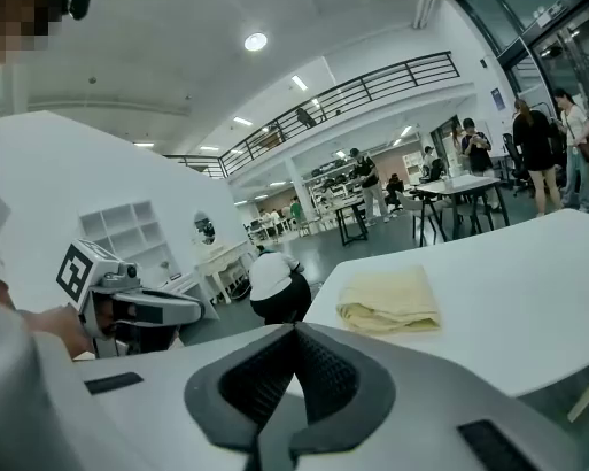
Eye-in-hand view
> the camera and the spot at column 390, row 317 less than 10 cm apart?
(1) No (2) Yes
(1)
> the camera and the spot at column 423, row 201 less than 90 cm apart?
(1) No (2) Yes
(1)
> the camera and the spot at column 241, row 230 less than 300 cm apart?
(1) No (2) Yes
(1)
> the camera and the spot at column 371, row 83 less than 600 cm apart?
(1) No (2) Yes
(2)
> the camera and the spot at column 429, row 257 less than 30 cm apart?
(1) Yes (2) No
(2)
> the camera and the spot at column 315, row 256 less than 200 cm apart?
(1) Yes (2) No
(2)
